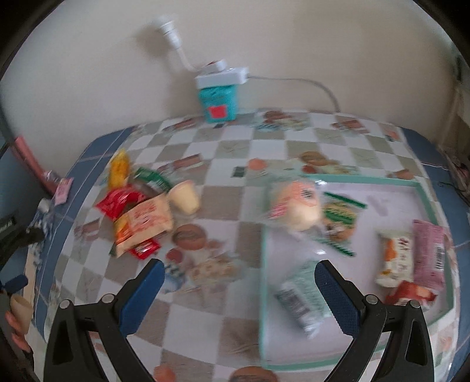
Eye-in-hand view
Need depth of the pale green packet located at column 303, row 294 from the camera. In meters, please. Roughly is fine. Estimated at 0.15 meters.
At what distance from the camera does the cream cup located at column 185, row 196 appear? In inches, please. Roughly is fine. Depth: 9 inches.
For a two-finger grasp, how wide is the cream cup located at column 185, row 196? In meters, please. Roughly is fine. My estimate is 0.04 meters.
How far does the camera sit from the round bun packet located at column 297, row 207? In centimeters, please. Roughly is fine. It's about 17 centimeters away.
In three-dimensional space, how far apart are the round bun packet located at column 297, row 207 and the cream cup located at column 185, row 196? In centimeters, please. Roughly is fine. About 15 centimeters.
